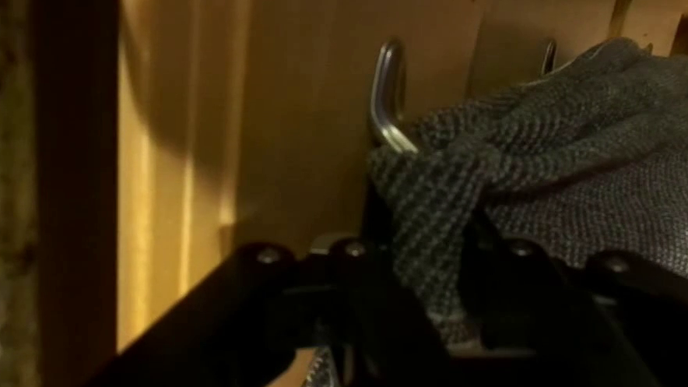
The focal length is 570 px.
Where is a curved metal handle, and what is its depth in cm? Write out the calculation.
Location: (390, 68)
Opposite edges: (381, 48), (395, 150)
Span in the image = √((395 - 381)² + (150 - 48)²) = 103 px
Actual span ≈ 2.9 cm
Distance = focal length · actual span / span in the image = 570 · 2.9 / 103 = 16.0 cm
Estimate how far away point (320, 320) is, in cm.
12.0
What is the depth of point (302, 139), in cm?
14.7
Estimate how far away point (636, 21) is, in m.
0.499
